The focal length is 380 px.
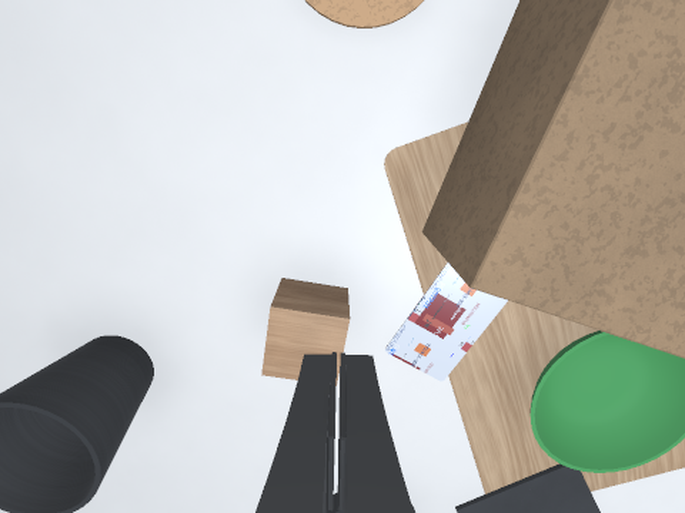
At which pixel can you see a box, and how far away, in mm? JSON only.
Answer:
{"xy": [640, 177], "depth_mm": 147}

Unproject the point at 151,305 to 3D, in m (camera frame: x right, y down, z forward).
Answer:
(-0.137, 0.035, 0.270)

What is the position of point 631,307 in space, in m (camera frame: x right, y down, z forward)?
(0.125, 0.022, 0.164)

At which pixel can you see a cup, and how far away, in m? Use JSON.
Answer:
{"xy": [39, 446], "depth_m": 0.240}

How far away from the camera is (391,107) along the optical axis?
23.1 cm

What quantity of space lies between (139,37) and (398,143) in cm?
16.4

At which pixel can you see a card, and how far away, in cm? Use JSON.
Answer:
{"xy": [444, 325], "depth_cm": 27.6}

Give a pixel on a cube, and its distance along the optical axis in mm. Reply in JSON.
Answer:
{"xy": [304, 325], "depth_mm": 223}

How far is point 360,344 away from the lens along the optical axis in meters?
0.282

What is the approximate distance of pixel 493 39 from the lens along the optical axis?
22.0 cm

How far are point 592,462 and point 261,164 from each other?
32.6 cm

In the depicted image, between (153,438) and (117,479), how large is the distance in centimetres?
5.7

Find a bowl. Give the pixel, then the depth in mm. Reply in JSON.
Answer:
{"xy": [615, 403], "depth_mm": 295}

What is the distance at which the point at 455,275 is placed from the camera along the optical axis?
0.264 metres

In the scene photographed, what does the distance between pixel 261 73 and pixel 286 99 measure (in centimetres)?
2.0

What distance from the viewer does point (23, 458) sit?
0.757ft

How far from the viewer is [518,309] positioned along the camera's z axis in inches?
10.77

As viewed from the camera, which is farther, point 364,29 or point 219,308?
point 219,308

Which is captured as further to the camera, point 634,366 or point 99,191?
point 634,366

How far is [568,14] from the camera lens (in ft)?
0.503

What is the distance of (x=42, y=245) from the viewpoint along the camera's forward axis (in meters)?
0.256
